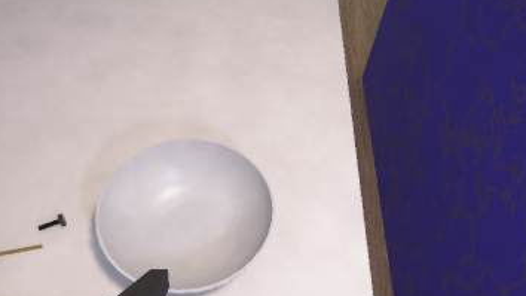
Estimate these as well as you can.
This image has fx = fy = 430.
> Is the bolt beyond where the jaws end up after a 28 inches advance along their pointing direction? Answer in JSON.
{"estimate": false}
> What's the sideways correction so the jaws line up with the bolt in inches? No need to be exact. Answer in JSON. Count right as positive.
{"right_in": -11}
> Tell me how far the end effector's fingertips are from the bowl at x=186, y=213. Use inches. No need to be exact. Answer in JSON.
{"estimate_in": 16}
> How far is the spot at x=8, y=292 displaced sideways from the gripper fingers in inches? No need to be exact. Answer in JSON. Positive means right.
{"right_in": -12}
